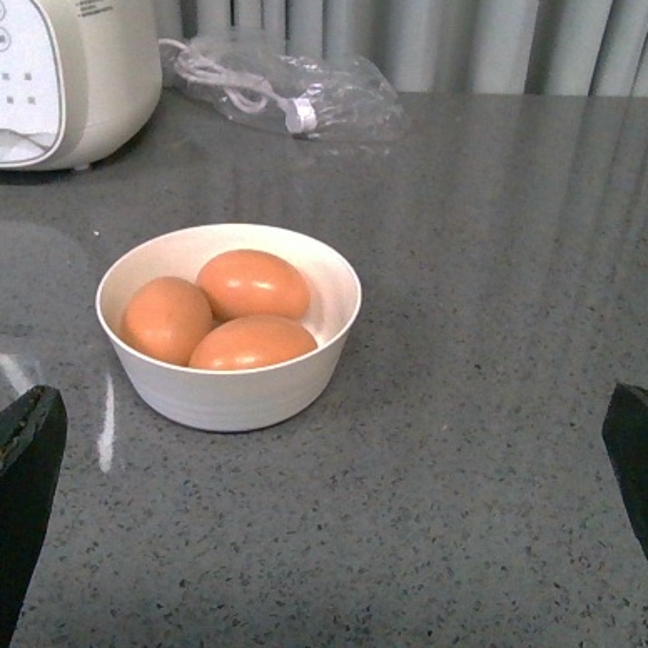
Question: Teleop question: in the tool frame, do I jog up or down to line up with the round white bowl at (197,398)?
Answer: Down.

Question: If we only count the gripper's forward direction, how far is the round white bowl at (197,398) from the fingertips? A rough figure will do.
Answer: ~0.13m.

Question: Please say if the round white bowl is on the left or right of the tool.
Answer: Left.

